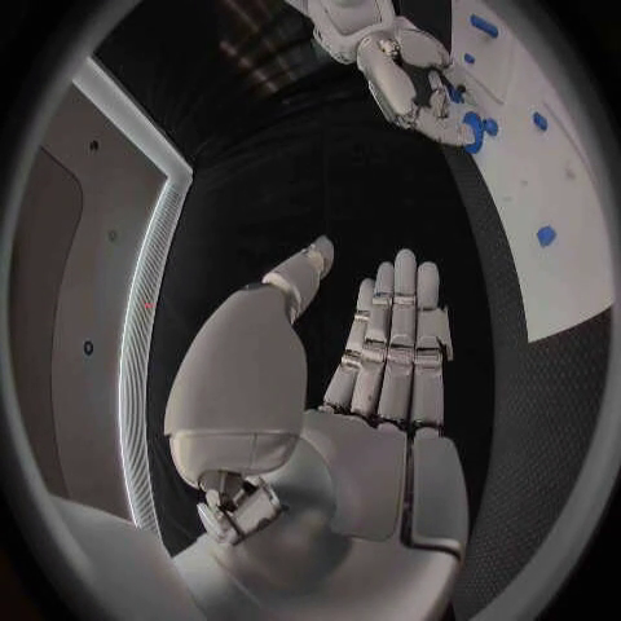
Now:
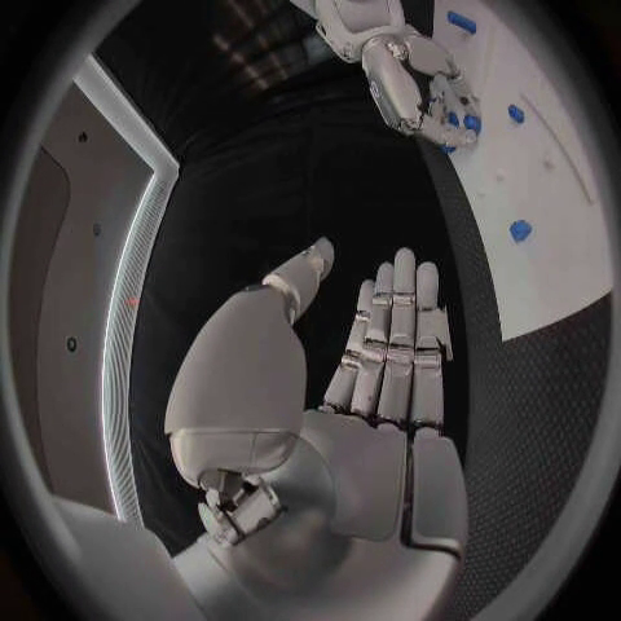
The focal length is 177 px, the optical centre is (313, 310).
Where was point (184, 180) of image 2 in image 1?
[198, 184]
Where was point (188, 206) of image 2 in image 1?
[203, 210]
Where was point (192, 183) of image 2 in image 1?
[205, 187]
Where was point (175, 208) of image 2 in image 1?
[189, 213]
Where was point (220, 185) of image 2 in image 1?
[235, 189]
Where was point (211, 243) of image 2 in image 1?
[228, 247]
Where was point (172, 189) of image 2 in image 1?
[186, 194]
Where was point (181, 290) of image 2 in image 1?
[198, 294]
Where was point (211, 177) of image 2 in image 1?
[225, 181]
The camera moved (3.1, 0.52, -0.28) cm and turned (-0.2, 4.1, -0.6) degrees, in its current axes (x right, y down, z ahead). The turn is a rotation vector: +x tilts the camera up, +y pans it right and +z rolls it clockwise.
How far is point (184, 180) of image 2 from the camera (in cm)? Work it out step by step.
Same point in image 1: (198, 184)
Lens distortion: too large to triangulate
Depth ~ 114.2 cm
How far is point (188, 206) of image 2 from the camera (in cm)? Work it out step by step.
Same point in image 1: (203, 210)
Lens distortion: too large to triangulate
Depth ~ 99.1 cm
